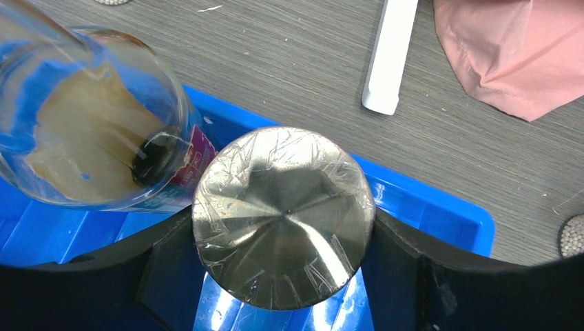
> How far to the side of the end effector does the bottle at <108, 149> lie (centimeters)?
5.4 centimeters left
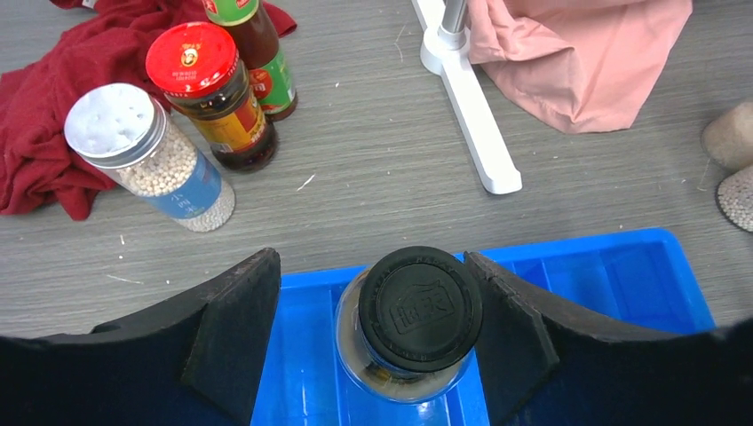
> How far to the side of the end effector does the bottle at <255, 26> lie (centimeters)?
9.5 centimeters left
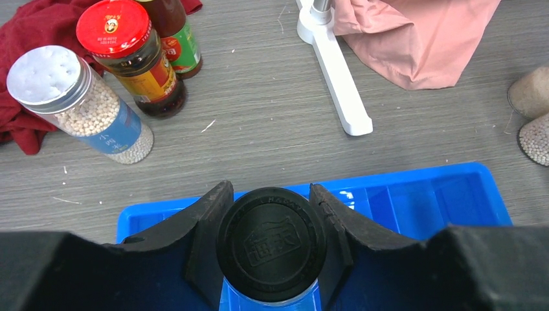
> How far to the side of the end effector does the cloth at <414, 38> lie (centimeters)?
17.4 centimeters right
